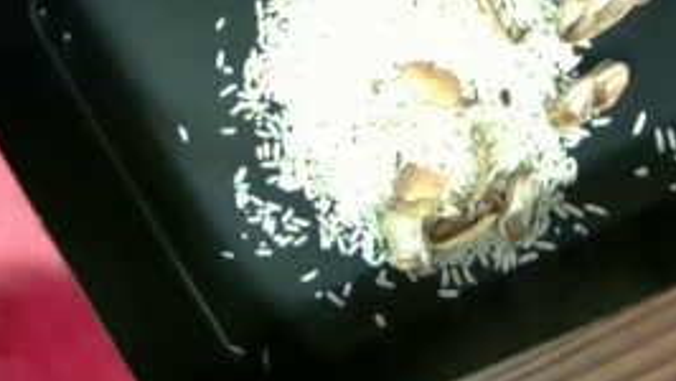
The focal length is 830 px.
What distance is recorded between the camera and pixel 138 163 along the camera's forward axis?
0.287 metres

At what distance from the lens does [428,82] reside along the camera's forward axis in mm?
247

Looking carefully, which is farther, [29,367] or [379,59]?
[29,367]

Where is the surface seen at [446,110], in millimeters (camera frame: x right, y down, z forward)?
(32, -24, 248)

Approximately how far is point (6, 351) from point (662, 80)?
0.257 meters

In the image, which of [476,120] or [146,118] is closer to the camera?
[476,120]

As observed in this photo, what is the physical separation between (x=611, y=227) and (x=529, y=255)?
0.026 m

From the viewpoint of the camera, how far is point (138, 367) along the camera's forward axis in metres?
0.269

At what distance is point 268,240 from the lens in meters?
0.283

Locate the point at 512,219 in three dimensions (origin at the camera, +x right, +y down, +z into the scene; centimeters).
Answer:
(5.3, 0.8, 25.7)

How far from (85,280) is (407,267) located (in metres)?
0.103

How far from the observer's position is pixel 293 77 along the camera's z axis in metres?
0.263

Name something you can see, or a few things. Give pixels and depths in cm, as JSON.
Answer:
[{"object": "food scraps", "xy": [430, 90], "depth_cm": 24.7}]

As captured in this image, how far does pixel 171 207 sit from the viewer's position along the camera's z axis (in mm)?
289

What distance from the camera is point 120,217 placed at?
28.4 cm

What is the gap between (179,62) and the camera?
0.272 meters

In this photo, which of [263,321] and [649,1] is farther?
[263,321]

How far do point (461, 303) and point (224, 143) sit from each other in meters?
0.093
